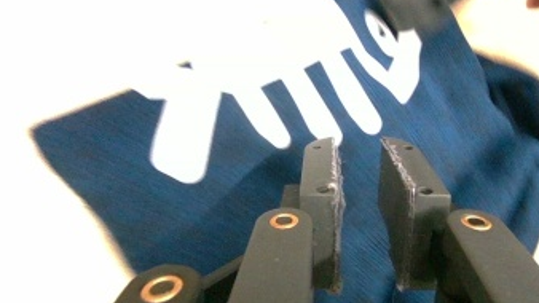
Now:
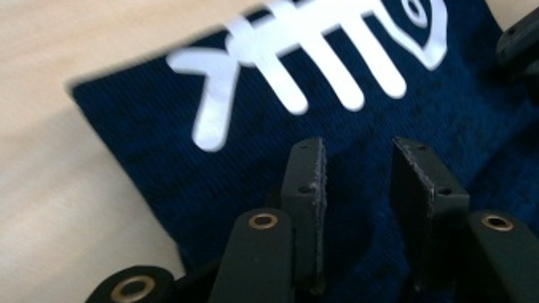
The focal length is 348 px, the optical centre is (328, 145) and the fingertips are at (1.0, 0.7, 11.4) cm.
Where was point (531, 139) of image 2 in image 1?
[496, 160]
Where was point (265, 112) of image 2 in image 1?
[245, 144]
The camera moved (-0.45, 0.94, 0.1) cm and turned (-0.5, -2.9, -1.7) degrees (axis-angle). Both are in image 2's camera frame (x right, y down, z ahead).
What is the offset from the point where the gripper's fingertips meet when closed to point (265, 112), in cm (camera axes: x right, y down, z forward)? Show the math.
In image 1: (245, 144)
Lens distortion: small
Corrected for the turn = (245, 144) rotated by (0.5, 2.9, 1.7) degrees = (264, 139)
Parallax in y = 139 − 112 = 27 px
Pixels from centre = 139 − 145 = -6 px
Depth = (focal length × move down − pixels from centre × move ahead) ÷ parallax = (348 × 0.94 − (-6) × 0.1) ÷ 27 = (327.12 − (-0.6)) ÷ 27 = 327.72 ÷ 27 = 12.1 cm
Right of the camera = (x − centre x) × depth ÷ focal length = (265 − 328) × 12.1 ÷ 348 = -2.2 cm
Down from the camera = (y − centre y) × depth ÷ focal length = (112 − 145) × 12.1 ÷ 348 = -1.1 cm
From the fingertips = (right, down, depth) − fingertips = (-2.2, -1.1, 12.1) − (1.0, 0.7, 11.4) = (-3.2, -1.8, 0.7) cm
Between the fingers? maybe
